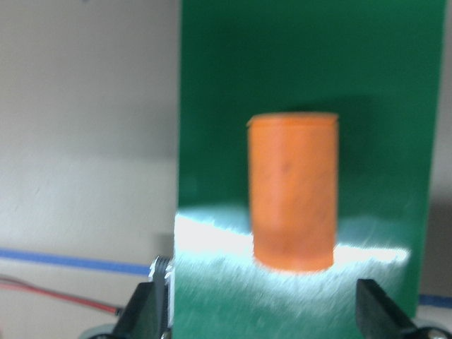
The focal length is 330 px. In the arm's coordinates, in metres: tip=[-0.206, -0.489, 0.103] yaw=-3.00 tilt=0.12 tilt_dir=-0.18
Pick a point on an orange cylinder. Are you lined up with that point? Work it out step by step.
Orange cylinder: at (292, 146)
Spot straight below the gripper: (256, 257)
Offset right in the picture ≈ 0.020 m
Offset up in the picture ≈ 0.069 m
Picture right, in the arm's axes = (cos(yaw), sin(yaw)) = (cos(-3.00), sin(-3.00)) = (-0.990, -0.141)
Picture up, in the arm's axes = (-sin(yaw), cos(yaw)) = (0.141, -0.990)
Move = offset right × picture right + offset up × picture up = 0.020 × (-0.990, -0.141) + 0.069 × (0.141, -0.990) = (-0.010, -0.071) m
Goal = tip + move = (-0.206, -0.489) + (-0.010, -0.071) = (-0.216, -0.560) m
Length of the move = √((-0.010)² + (-0.071)²) = 0.072 m
Lined up (within 0.02 m)? 0.072 ≥ 0.02, so no
